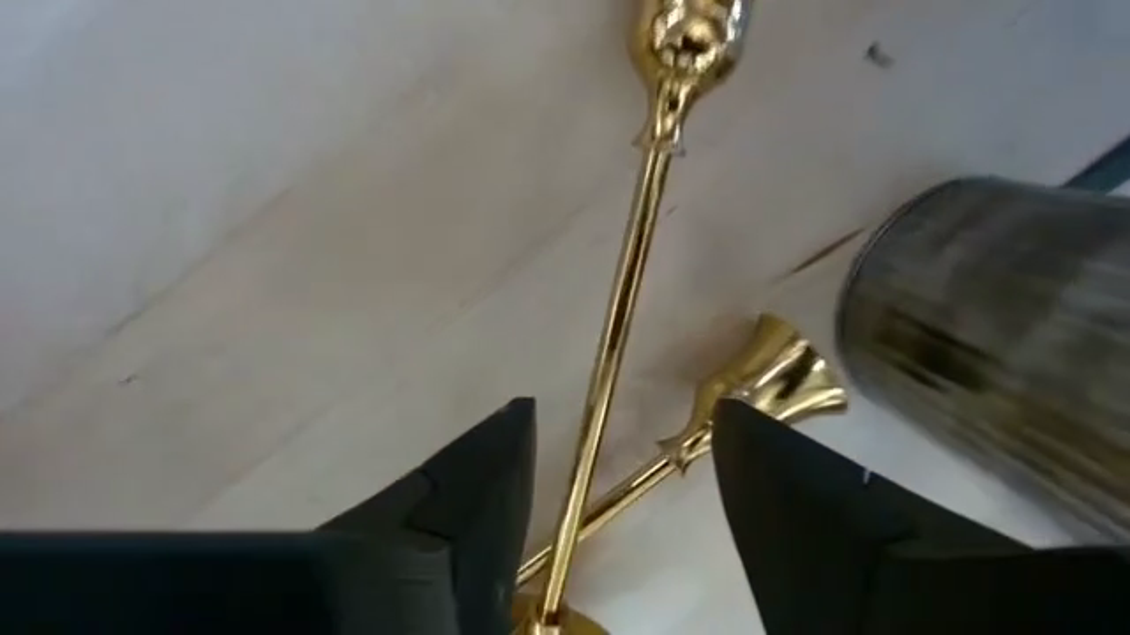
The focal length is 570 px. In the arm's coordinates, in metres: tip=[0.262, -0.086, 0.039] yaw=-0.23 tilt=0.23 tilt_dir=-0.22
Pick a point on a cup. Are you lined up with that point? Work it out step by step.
Cup: pixel (998, 336)
Spot straight below the gripper: (565, 333)
Error right in the image ≈ 0.088 m
Error up in the image ≈ 0.009 m
Image right, in the arm's axes = (cos(yaw), sin(yaw)) = (cos(-0.23), sin(-0.23)) = (0.974, -0.228)
Image up, in the arm's axes = (-sin(yaw), cos(yaw)) = (0.228, 0.974)
Move = error right · image right + error up · image up = 0.088 · (0.974, -0.228) + 0.009 · (0.228, 0.974) = (0.088, -0.011) m
New position = tip + move = (0.262, -0.086) + (0.088, -0.011) = (0.350, -0.097) m
Distance to move = √(0.088² + (-0.011)²) = 0.089 m
Lined up (within 0.02 m)? 0.089 ≥ 0.02, so no
